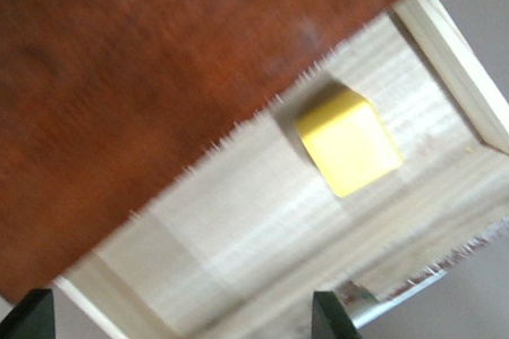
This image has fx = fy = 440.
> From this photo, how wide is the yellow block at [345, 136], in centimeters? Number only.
4.9
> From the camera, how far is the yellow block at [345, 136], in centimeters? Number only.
28.5
